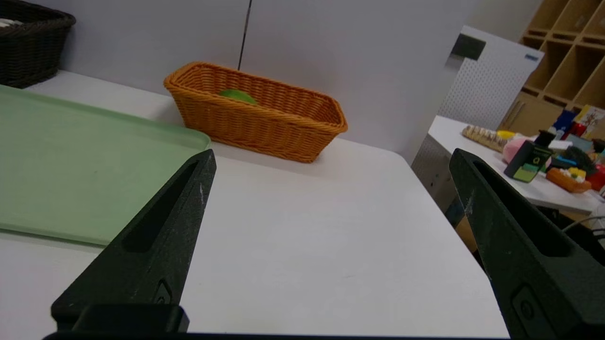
The scene depth at point <275, 38> is 59.0 cm.
Point <166, 116> sits 54.1 cm from the camera.
Comparing how far point <447, 18> and point <393, 257> are from the camera, the nearer is point <393, 257>.
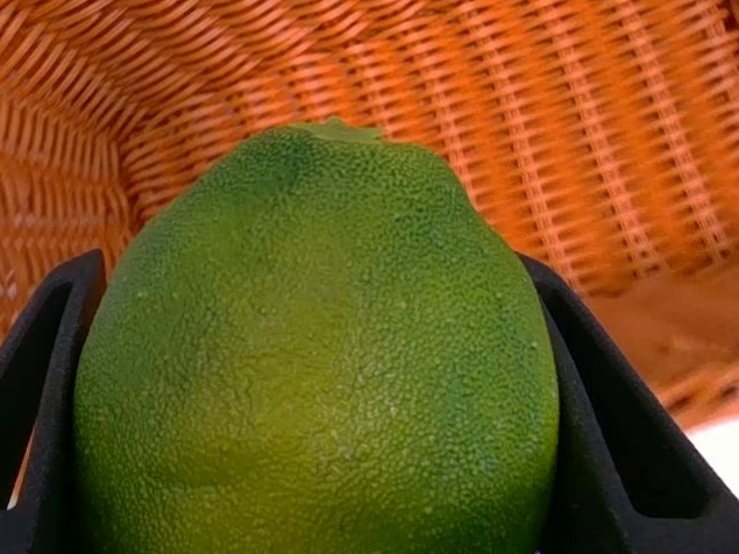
The scene depth at point <233, 45> is 28.2 cm.
Point <355, 424> sits 7.9 cm from the camera.
Comparing how far point <369, 28> and point <338, 179> are from the camera, the nearer is point <338, 179>.
